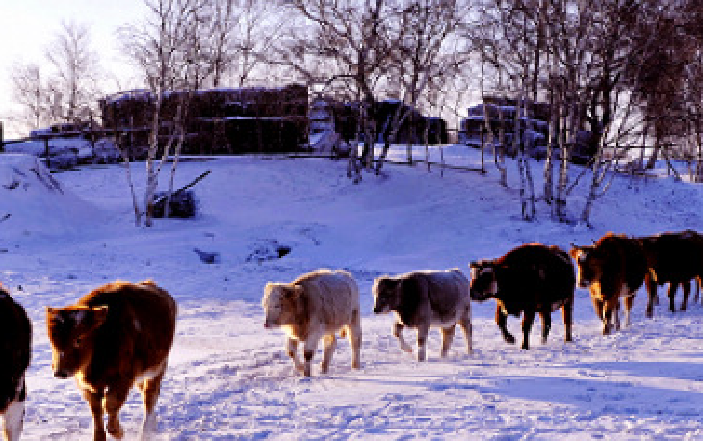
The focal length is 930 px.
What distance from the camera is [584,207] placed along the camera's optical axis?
3019 cm

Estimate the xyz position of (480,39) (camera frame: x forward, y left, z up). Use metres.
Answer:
(30.23, -4.21, 5.90)

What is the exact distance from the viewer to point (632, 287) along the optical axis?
16.1 meters

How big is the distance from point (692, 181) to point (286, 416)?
37.1m

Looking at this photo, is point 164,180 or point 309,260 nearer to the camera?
point 309,260

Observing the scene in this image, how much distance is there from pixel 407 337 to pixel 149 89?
17.7 metres

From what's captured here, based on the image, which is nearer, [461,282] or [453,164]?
[461,282]

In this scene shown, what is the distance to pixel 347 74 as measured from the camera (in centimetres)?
3196

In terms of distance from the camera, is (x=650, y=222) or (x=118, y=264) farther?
(x=650, y=222)

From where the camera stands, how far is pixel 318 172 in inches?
1360

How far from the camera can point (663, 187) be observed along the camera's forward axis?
1449 inches

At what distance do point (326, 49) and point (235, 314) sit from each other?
650 inches

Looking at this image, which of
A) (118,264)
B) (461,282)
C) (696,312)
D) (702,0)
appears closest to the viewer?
(461,282)

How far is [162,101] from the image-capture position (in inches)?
1250

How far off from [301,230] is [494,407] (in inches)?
717

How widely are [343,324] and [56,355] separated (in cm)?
471

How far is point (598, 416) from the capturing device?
8.75 m

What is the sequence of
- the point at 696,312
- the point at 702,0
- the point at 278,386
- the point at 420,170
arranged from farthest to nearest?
the point at 420,170 → the point at 702,0 → the point at 696,312 → the point at 278,386

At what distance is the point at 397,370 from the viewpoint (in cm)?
1175

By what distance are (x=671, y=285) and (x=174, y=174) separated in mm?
17545

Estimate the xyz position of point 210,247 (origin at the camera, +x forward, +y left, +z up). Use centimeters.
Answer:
(2493, 373, -72)

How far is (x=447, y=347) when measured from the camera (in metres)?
13.0

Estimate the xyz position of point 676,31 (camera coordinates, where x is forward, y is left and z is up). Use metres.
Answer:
(28.36, -10.01, 5.80)
